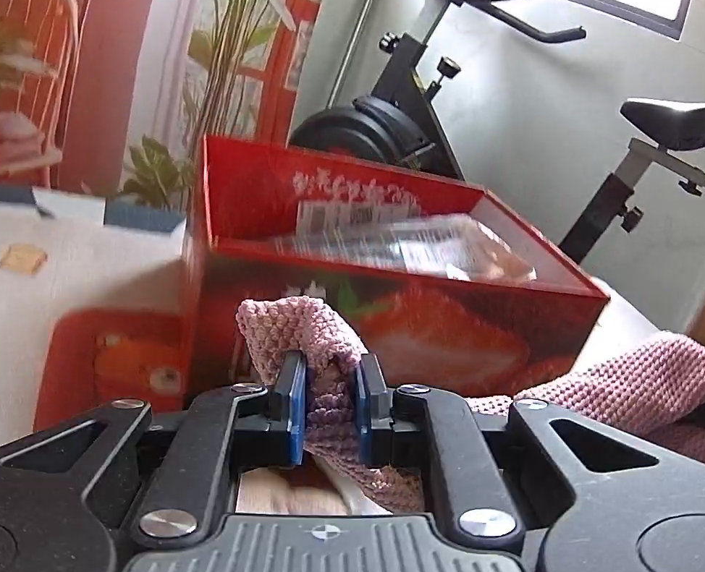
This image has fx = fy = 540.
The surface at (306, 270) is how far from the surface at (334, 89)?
Approximately 1.418 m
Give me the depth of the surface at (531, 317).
Approximately 0.380 m
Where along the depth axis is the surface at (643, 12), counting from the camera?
Approximately 1.184 m
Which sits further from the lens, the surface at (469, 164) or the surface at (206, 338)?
The surface at (469, 164)
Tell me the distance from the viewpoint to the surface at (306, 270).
Approximately 0.314 m
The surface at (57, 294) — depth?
Approximately 0.410 m
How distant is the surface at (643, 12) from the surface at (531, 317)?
Approximately 1.290 m
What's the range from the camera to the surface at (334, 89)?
Approximately 1.600 m
